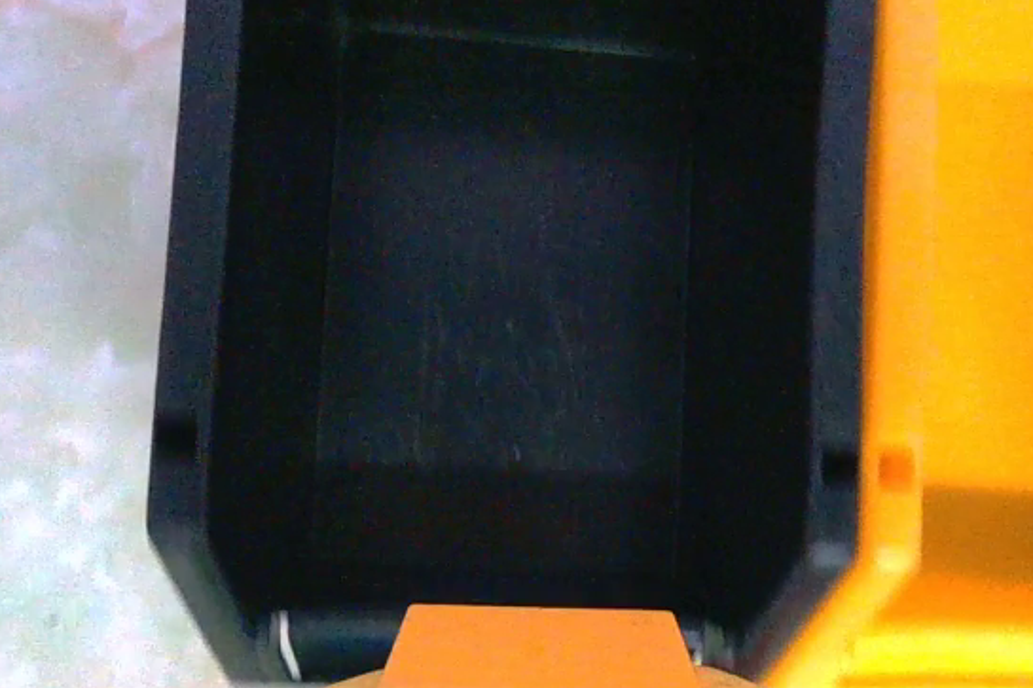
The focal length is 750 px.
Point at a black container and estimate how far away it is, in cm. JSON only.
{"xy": [510, 313], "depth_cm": 20.1}
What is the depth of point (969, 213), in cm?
21.3
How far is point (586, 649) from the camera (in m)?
0.08
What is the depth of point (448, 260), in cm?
20.0
